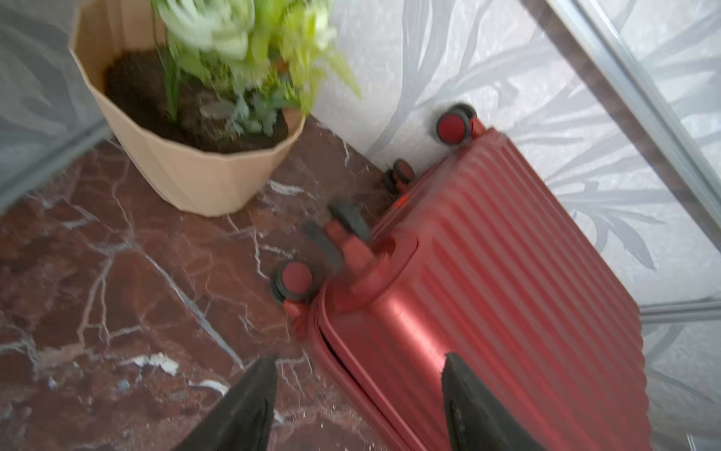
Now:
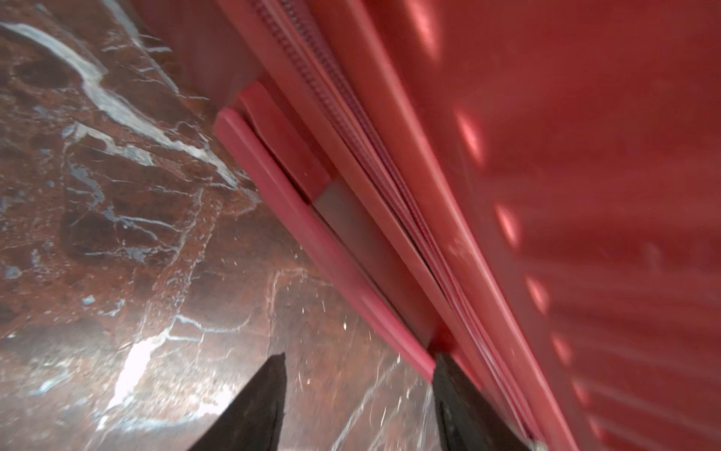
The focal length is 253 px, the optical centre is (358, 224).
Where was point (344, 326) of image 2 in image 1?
out of view
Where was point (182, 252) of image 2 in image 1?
out of view
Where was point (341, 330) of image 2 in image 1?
out of view
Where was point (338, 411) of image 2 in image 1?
out of view
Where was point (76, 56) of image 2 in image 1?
[220, 385]
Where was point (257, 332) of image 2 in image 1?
out of view
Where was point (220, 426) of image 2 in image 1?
on the gripper
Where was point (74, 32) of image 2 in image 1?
[220, 374]
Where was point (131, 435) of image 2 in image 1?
out of view
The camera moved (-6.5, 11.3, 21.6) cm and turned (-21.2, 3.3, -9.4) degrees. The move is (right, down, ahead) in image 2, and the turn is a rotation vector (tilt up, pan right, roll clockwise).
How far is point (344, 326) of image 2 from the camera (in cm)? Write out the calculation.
Same point in image 1: out of view, so can't triangulate
Depth ~ 22.5 cm
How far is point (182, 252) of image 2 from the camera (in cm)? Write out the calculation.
Same point in image 1: out of view, so can't triangulate
Depth ~ 15.7 cm
